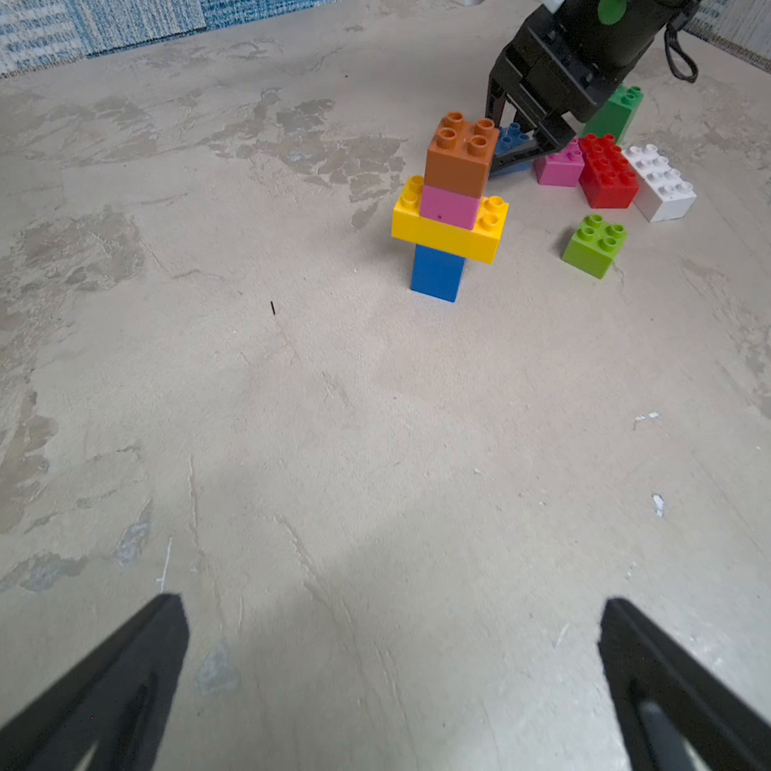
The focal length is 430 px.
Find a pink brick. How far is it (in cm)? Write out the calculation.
Location: (561, 167)
Endpoints: (538, 181), (582, 159)
Apparent span = √((582 - 538)² + (181 - 159)²) = 49 px
Physical span ≈ 3.9 cm
Depth = focal length × physical span / apparent span = 430 × 3.9 / 49 = 34.2 cm
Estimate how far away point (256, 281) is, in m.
0.287
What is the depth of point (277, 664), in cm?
18.0
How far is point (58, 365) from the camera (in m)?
0.247
